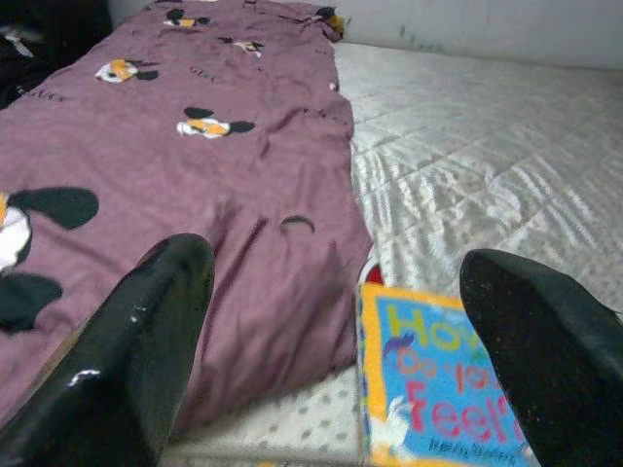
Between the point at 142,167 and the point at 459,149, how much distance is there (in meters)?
0.565

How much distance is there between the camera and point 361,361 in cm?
35.1

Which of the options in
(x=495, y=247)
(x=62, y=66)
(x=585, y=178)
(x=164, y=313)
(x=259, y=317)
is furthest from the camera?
(x=62, y=66)

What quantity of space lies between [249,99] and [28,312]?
1.903 ft

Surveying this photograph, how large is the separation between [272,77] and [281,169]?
16.66 inches

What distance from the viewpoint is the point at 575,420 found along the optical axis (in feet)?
0.202

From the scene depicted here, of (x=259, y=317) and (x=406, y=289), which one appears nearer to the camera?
(x=259, y=317)

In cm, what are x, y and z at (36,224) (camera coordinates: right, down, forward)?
(-30.5, -0.9, 43.8)

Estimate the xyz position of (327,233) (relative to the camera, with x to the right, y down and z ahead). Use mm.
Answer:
(18, 2, 466)

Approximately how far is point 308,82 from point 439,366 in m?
0.719

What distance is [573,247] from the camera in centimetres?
54.3

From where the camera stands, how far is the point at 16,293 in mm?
361

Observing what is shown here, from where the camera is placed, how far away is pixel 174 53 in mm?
961

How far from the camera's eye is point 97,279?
0.381 metres

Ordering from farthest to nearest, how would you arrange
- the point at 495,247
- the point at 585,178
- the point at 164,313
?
the point at 585,178
the point at 495,247
the point at 164,313

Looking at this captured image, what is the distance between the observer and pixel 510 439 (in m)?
0.316

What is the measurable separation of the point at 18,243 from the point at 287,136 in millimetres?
413

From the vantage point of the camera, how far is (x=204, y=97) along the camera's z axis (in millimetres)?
786

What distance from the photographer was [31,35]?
1.037 m

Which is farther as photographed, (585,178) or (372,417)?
(585,178)

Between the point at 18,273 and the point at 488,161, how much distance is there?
2.368 feet

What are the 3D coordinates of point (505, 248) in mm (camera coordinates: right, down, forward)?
(258, 21, 525)

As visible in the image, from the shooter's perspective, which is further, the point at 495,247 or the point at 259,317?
the point at 495,247
